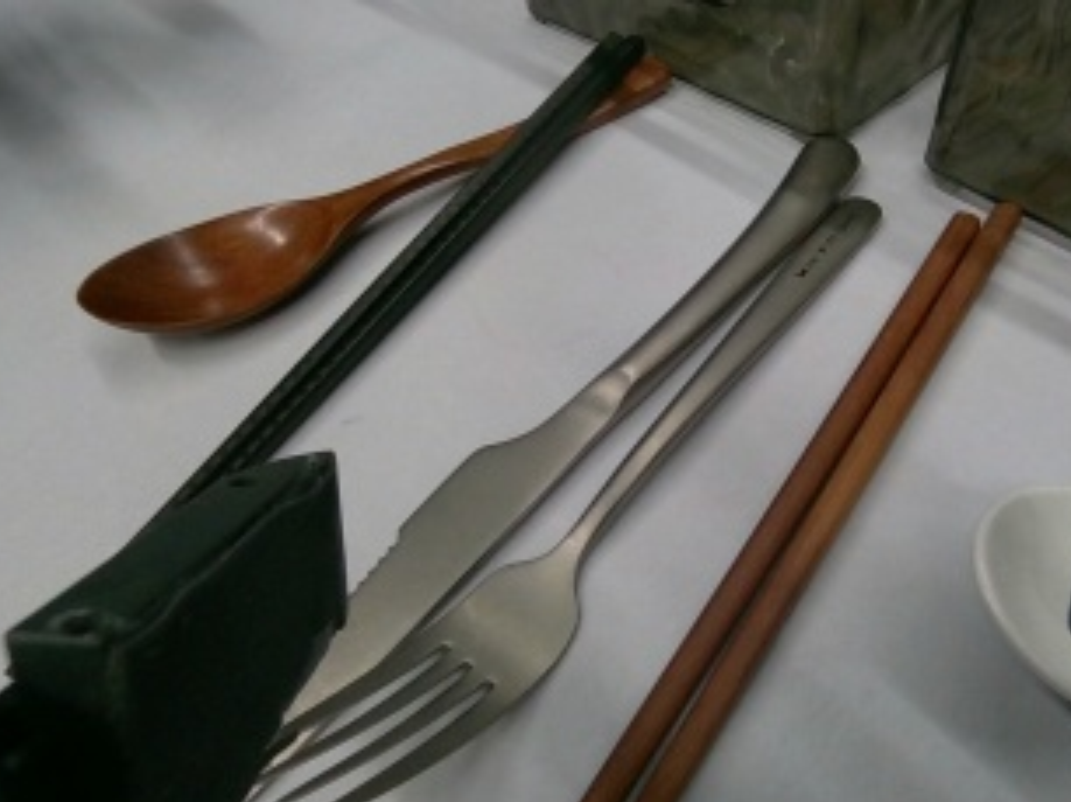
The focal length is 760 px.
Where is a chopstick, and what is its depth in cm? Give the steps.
Position in the image: (736, 628)
Edge pixels: (770, 509), (829, 547)
Size in the image = sqrt((829 - 770)**2 + (547 - 509)**2) = 70 px
True size ~ 1.4 cm
Distance from the camera = focal length * true size / size in the image = 760 * 1.4 / 70 = 15.2 cm
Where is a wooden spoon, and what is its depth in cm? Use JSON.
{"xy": [194, 281], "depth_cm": 20.7}
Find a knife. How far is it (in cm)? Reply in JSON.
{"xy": [502, 481], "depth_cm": 16.6}
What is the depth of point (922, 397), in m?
0.171
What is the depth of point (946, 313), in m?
0.177
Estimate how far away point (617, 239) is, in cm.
21.2
